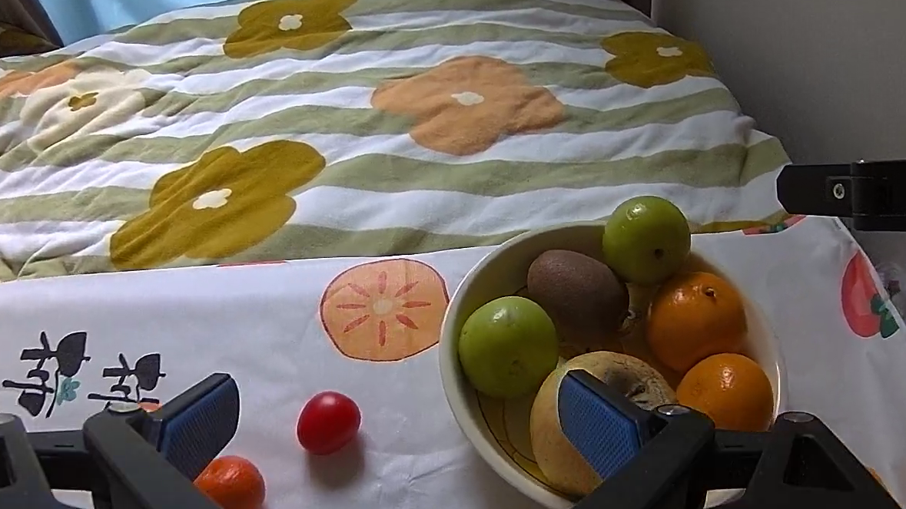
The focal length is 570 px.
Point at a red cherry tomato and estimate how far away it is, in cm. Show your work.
Pixel: (329, 420)
Opposite edges: (306, 402), (347, 443)
Size in pixels = sqrt((347 - 306)^2 + (443 - 402)^2) = 58 px
Real size: about 3.0 cm
Depth = focal length * real size / size in pixels = 570 * 3.0 / 58 = 29.5 cm
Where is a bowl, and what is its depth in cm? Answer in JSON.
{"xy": [495, 427], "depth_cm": 28.1}
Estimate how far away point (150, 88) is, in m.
0.974
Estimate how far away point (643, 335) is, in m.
0.310
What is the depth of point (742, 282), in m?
0.356
